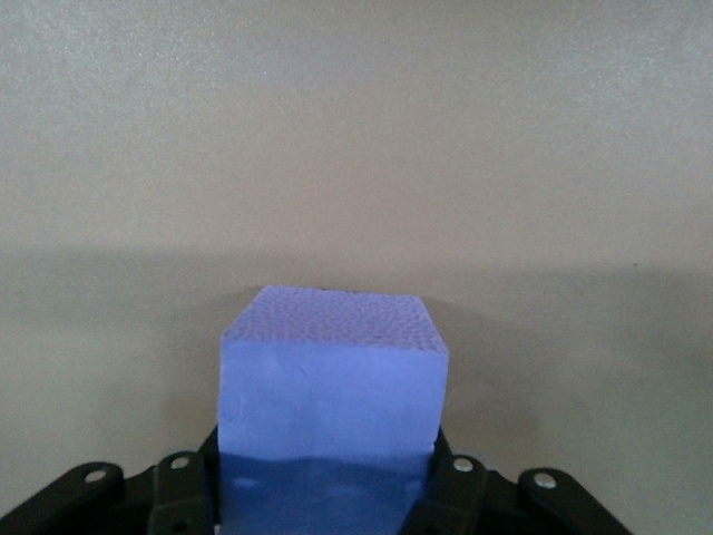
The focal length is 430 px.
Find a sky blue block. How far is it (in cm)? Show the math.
Location: (332, 376)
Endpoints: (218, 410), (441, 410)
Size in pixels = 441 − 218 = 223 px
Real size ≈ 6.1 cm
Depth = focal length × real size ÷ size in pixels = 430 × 6.1 ÷ 223 = 11.8 cm
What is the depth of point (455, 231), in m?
0.173
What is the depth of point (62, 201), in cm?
17.0
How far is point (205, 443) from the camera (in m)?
0.126
